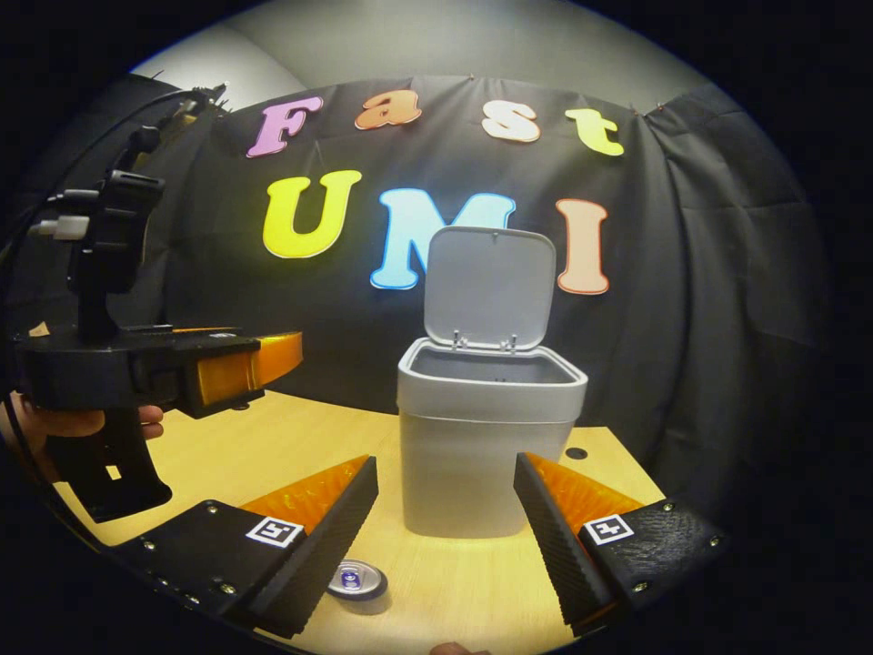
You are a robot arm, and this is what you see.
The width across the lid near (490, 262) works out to 199 mm.
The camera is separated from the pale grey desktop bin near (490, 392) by 241 mm.
